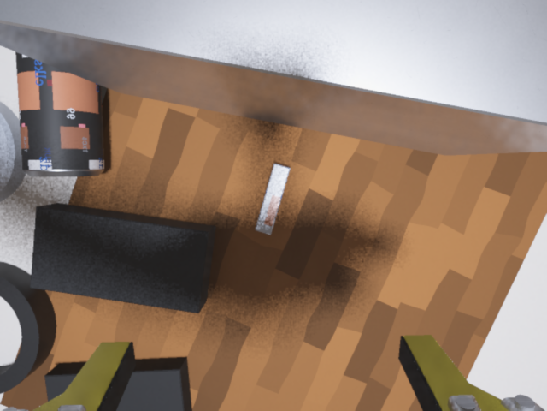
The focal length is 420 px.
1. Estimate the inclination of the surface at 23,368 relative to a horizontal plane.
about 1°
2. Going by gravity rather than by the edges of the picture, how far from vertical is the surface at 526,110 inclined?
about 90°
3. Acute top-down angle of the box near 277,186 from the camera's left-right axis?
about 74°
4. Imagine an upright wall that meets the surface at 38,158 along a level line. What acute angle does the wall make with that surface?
about 83°
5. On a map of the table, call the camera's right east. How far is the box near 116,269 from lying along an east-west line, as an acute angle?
about 8°
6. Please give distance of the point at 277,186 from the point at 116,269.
about 13 centimetres
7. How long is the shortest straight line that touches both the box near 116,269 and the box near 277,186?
about 3 centimetres
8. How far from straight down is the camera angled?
about 7°
